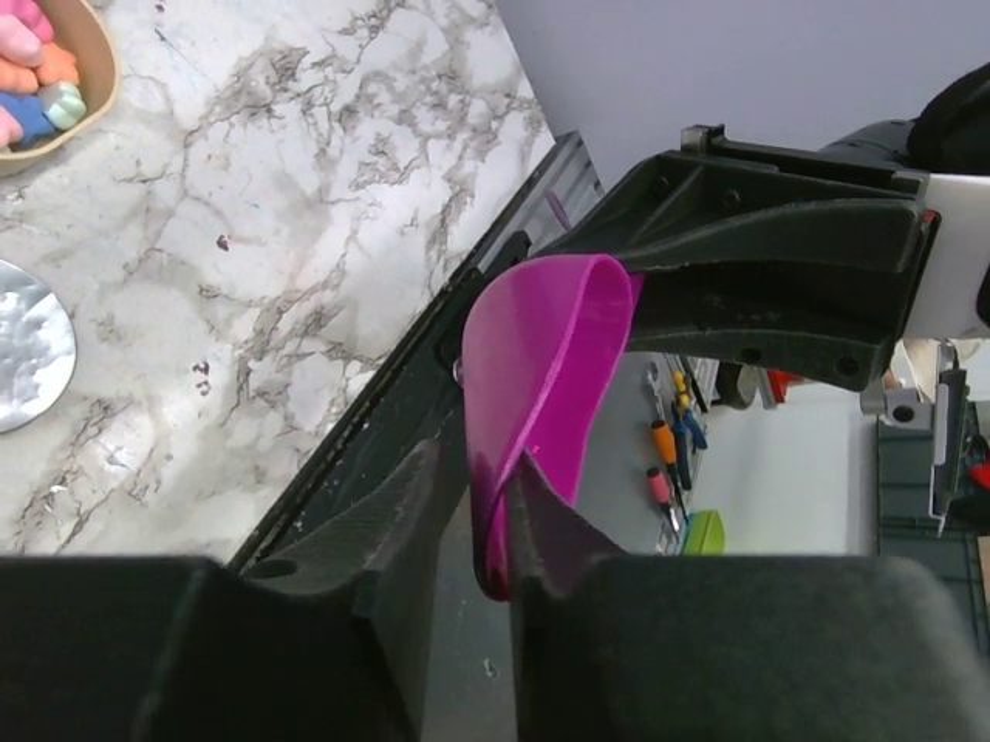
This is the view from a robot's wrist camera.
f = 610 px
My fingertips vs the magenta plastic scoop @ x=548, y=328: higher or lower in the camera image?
lower

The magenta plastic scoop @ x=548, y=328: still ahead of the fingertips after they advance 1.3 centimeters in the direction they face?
yep

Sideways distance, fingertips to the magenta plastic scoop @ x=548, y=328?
19 millimeters to the right

